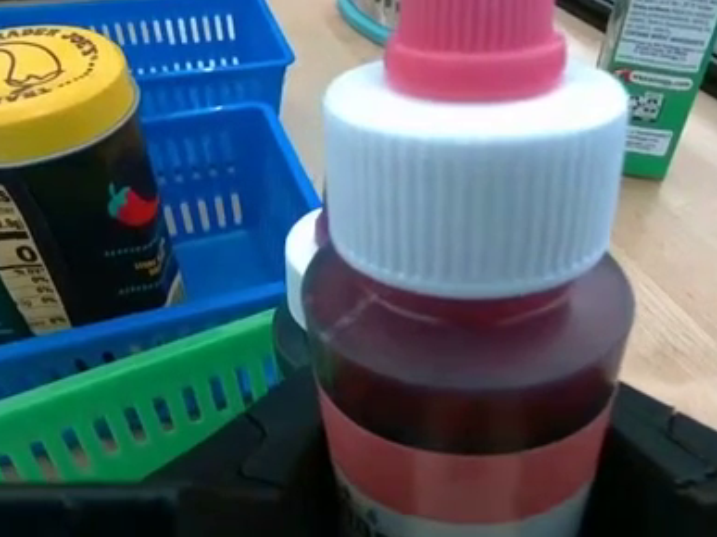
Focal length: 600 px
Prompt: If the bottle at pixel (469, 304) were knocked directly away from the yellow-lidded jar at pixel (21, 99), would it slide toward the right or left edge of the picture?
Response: right

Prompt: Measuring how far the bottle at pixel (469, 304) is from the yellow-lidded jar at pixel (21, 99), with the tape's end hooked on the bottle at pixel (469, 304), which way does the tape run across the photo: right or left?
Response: left

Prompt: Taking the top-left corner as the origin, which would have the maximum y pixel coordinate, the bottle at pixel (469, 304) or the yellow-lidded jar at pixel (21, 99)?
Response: the bottle

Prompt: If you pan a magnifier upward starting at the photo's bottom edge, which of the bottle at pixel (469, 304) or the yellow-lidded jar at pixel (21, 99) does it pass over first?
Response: the bottle

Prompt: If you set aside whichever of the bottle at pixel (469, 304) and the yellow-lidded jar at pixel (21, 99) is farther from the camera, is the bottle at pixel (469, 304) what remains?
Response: yes

